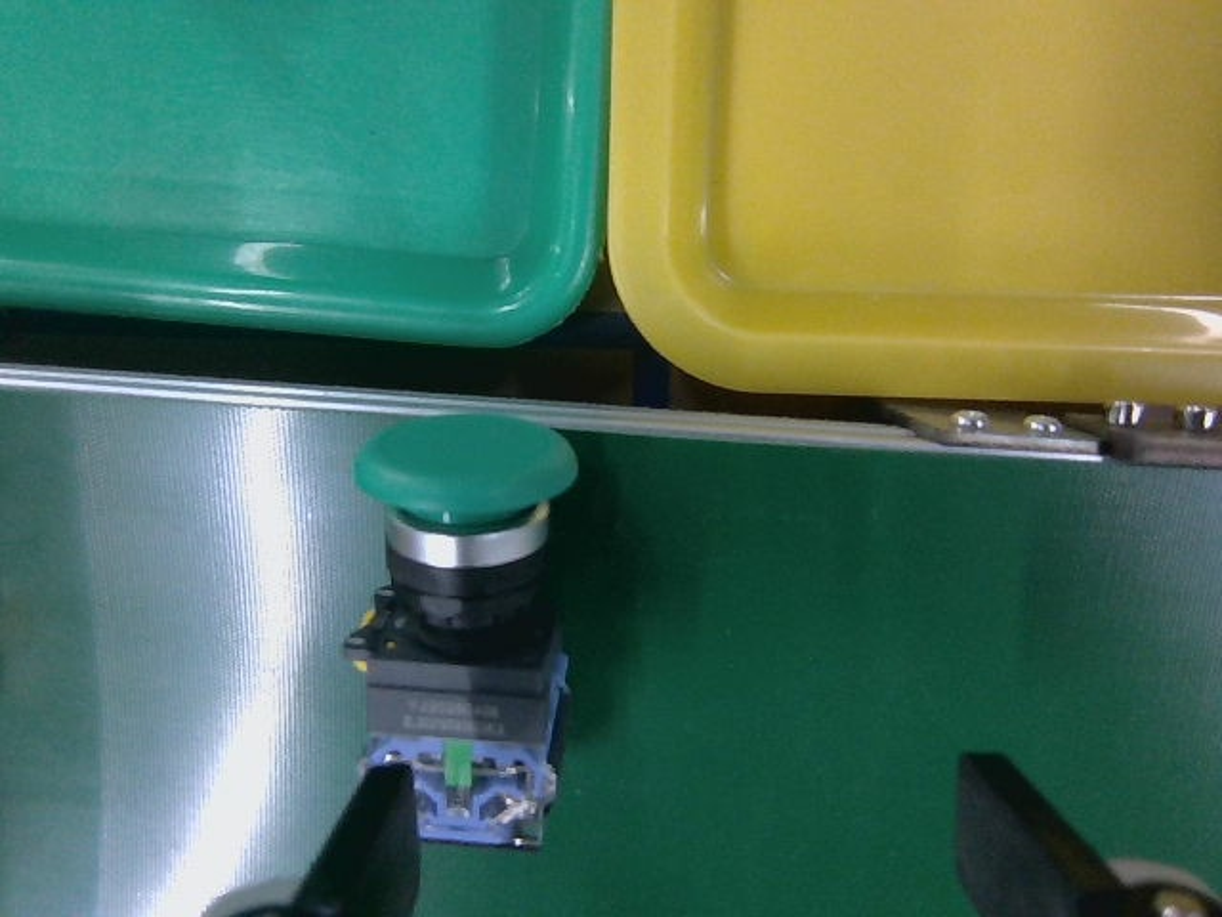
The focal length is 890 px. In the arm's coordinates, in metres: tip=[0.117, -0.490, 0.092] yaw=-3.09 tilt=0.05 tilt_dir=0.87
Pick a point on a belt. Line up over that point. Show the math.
Belt: at (821, 629)
Spot straight below the gripper: (676, 711)
Offset right in the picture ≈ 0.030 m
Offset up in the picture ≈ 0.018 m
Picture right, in the arm's axes = (cos(yaw), sin(yaw)) = (cos(-3.09), sin(-3.09)) = (-0.999, -0.052)
Picture up, in the arm's axes = (-sin(yaw), cos(yaw)) = (0.052, -0.999)
Move = offset right · picture right + offset up · picture up = 0.030 · (-0.999, -0.052) + 0.018 · (0.052, -0.999) = (-0.029, -0.020) m
New position = tip + move = (0.117, -0.490) + (-0.029, -0.020) = (0.088, -0.510) m
Length of the move = √((-0.029)² + (-0.020)²) = 0.035 m
Lined up already (within 0.02 m)? 0.035 ≥ 0.02, so no
